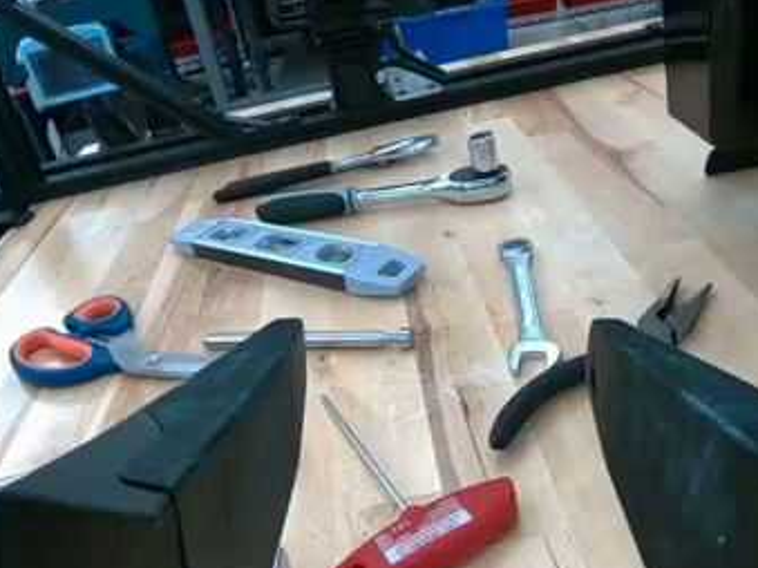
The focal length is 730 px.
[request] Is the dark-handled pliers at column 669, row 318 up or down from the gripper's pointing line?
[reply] down
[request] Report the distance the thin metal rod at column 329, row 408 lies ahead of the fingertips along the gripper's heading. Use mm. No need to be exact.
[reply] 206
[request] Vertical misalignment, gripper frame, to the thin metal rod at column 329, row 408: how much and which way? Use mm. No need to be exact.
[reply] down: 157
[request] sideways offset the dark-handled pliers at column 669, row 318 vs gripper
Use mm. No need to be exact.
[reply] right: 130
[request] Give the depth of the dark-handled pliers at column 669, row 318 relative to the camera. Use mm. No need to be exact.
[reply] 351
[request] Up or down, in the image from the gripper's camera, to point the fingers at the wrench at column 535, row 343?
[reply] down
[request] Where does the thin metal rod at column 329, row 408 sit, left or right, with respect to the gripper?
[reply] left
